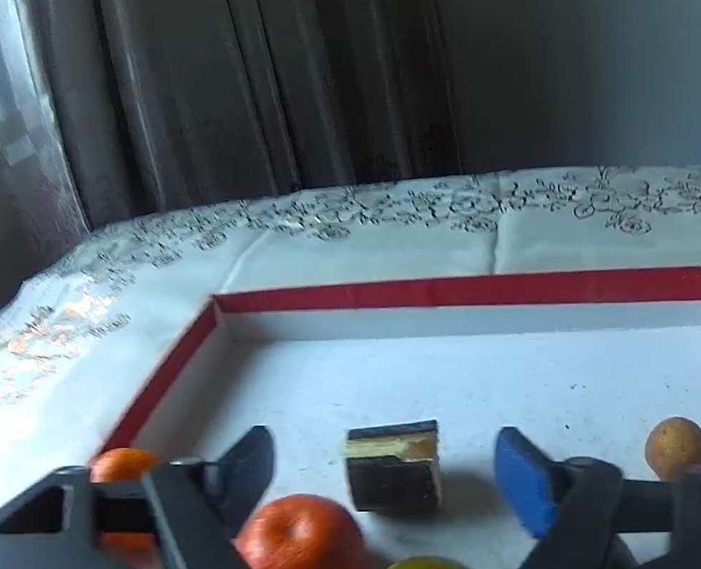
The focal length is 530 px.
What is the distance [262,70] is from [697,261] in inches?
26.73

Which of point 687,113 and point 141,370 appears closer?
point 141,370

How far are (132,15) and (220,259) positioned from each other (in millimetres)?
383

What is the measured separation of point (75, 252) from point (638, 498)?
0.634 meters

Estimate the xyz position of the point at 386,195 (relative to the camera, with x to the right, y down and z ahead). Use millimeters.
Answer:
(33, -84, 495)

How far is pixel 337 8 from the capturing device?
0.947 meters

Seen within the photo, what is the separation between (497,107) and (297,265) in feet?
2.887

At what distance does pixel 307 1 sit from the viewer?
78.7cm

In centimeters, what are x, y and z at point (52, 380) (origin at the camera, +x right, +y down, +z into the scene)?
(-21.9, 6.7, 34.0)

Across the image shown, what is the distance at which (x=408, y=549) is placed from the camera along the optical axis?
18.3 cm

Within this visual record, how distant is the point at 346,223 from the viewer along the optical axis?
451mm

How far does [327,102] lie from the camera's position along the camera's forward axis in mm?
865

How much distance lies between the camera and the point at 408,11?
105.2 cm

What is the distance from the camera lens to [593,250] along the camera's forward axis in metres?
0.337

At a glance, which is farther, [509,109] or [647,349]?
[509,109]

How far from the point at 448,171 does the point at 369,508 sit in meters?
1.131

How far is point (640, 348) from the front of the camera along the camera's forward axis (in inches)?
9.44

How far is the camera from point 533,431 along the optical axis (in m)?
0.218

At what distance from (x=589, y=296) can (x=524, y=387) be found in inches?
2.42

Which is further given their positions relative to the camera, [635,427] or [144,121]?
[144,121]

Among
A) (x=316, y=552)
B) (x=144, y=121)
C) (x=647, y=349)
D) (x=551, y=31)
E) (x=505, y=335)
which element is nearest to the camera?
(x=316, y=552)

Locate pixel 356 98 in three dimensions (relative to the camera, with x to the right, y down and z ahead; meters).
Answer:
(0.008, -0.372, 1.017)

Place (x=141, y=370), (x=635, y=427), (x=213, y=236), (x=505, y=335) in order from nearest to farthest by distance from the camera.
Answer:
(x=635, y=427) → (x=505, y=335) → (x=141, y=370) → (x=213, y=236)
